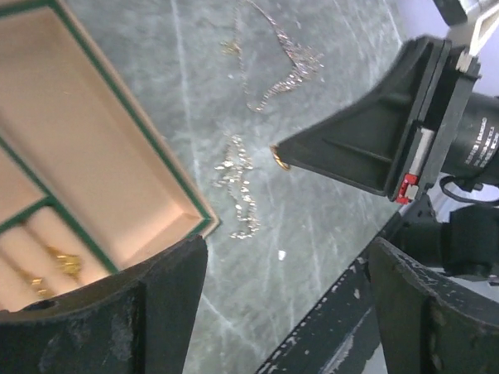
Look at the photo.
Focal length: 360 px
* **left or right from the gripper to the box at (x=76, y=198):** left
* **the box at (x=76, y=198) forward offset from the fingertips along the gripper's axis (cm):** 5
